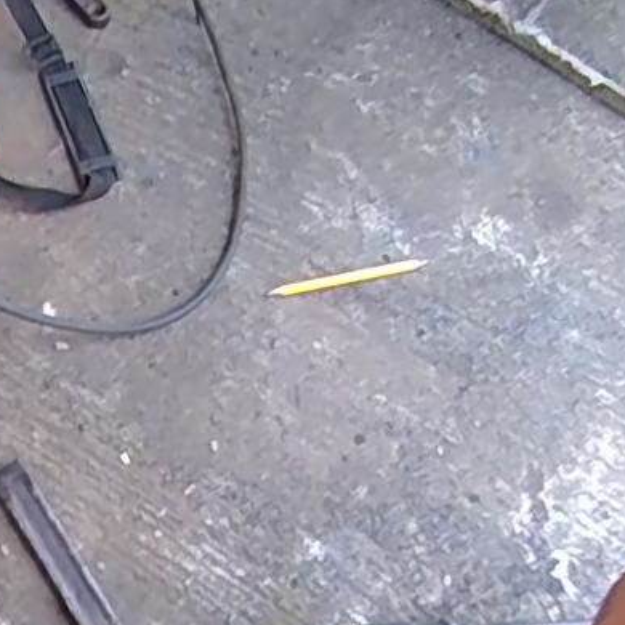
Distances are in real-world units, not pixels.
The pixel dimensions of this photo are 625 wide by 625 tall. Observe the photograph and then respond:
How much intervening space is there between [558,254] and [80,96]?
1.363 ft

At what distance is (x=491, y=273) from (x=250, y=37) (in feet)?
0.989

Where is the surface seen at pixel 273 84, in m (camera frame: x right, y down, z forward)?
(-0.035, -0.199, 0.801)

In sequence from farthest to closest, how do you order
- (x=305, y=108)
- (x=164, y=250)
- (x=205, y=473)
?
(x=305, y=108) > (x=164, y=250) > (x=205, y=473)

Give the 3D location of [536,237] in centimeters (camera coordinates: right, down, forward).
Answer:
(18.0, -6.1, 76.8)

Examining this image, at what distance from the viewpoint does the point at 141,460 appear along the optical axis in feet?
2.110

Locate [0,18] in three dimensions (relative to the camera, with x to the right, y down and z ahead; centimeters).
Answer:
(-27.7, -26.2, 79.8)

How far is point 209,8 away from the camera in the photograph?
0.827 meters

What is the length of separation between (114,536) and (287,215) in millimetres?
283

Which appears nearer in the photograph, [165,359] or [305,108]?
[165,359]

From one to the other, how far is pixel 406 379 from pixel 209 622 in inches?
8.85

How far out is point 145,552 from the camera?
24.24 inches

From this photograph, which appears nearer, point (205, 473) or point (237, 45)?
point (205, 473)

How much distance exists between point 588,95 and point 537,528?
39.0cm

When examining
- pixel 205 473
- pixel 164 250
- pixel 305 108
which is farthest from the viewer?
pixel 305 108

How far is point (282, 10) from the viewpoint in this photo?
0.841m

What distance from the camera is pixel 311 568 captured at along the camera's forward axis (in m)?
0.629

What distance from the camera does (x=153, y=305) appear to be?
2.290 ft

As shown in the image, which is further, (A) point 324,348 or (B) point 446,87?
(B) point 446,87

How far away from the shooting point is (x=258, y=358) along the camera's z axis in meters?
0.686

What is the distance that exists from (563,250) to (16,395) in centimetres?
44.3

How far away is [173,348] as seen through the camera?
68.0 centimetres

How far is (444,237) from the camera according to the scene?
2.463 feet
